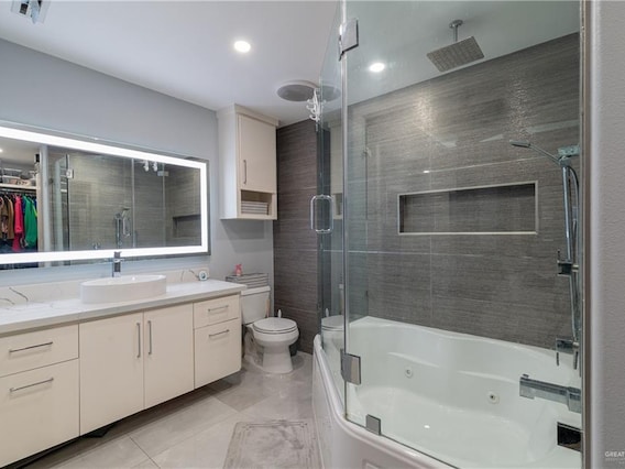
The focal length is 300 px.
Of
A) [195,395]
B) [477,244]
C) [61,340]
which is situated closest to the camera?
[61,340]

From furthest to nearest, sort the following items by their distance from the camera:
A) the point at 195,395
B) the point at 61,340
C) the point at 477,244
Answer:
1. the point at 195,395
2. the point at 477,244
3. the point at 61,340

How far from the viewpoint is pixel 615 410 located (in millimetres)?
490

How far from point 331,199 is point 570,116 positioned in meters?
1.31

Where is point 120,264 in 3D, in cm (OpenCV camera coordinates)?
(-140, 22, 224)

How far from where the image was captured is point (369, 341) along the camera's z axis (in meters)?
1.93

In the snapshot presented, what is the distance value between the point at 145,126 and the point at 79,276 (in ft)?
3.96

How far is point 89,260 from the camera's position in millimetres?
2105

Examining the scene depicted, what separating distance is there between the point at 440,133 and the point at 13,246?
2.72m

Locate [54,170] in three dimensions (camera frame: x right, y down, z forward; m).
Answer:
(-1.66, -0.42, 1.98)

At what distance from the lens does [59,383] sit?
1568mm

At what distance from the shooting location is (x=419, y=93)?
205 centimetres

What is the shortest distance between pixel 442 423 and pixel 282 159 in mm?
2624

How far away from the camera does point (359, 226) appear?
2.00 meters

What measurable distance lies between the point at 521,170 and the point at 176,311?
2.29 m

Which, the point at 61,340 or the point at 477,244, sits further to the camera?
the point at 477,244

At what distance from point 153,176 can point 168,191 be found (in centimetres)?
16

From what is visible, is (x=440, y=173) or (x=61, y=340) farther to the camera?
(x=440, y=173)

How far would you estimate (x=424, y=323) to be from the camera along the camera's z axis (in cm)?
208

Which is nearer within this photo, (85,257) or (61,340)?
(61,340)

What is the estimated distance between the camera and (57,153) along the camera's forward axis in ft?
6.54

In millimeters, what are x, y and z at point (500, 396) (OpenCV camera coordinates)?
(1004, 867, 1613)

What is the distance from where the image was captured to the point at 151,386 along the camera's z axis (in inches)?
75.0
